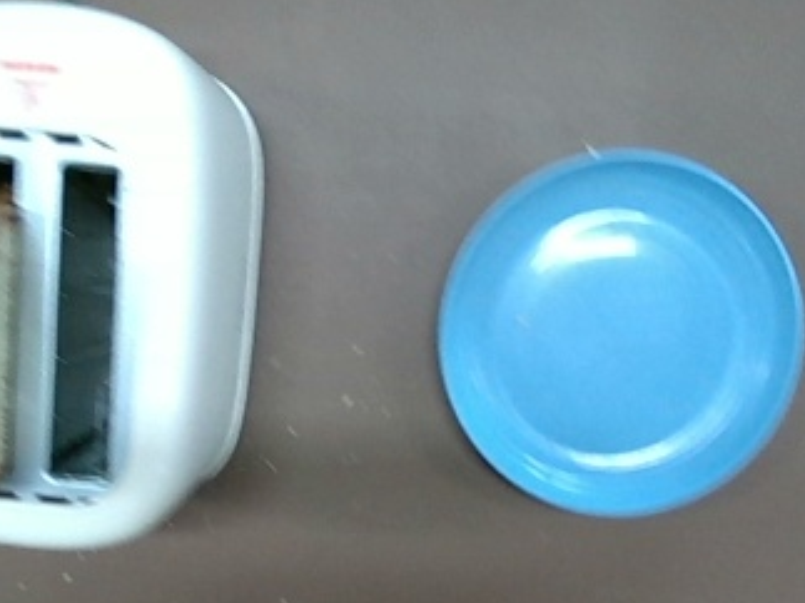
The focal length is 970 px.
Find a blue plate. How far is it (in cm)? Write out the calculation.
Pixel: (621, 302)
Edges: (439, 332), (803, 332)
Size in pixels = 803 − 439 = 364 px
Physical size ≈ 19.8 cm
Distance from the camera = focal length × physical size / size in pixels = 970 × 19.8 / 364 = 52.8 cm
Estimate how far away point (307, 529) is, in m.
0.571
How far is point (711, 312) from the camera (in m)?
0.538
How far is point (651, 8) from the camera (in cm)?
51.8
